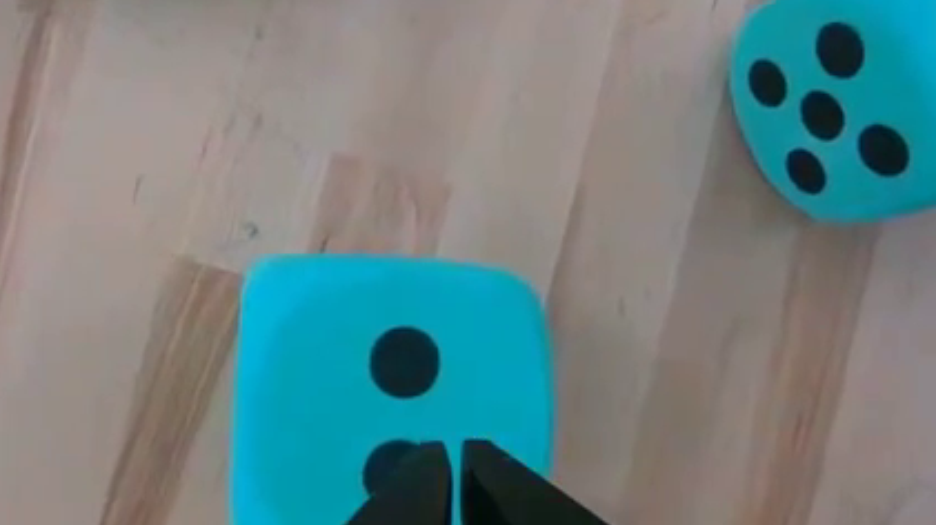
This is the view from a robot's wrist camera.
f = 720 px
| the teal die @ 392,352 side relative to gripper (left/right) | Left |
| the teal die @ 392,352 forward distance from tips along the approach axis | 0.06 m |
